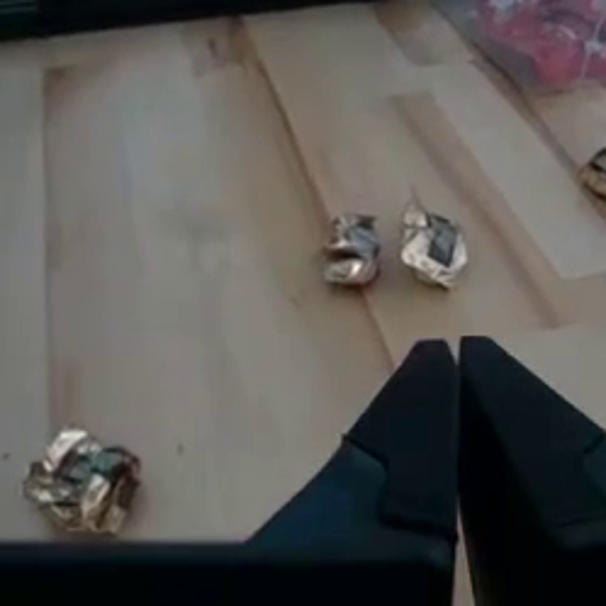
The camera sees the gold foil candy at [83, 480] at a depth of 0.269 m.
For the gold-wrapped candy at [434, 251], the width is 0.032 m.
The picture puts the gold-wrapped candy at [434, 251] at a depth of 0.361 m.
